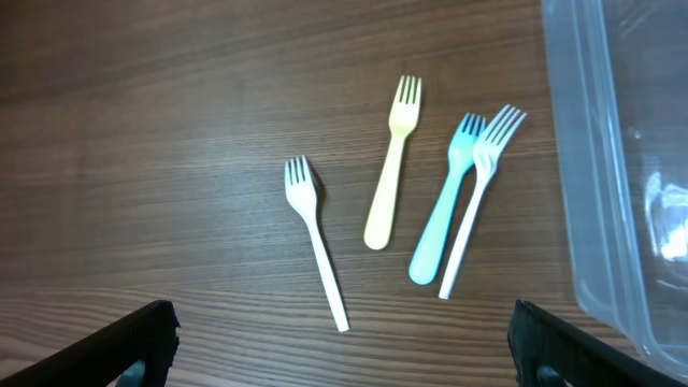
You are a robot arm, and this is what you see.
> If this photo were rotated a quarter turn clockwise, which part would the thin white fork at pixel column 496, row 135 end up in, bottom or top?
bottom
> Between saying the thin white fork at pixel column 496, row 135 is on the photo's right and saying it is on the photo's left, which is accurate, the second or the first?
the first
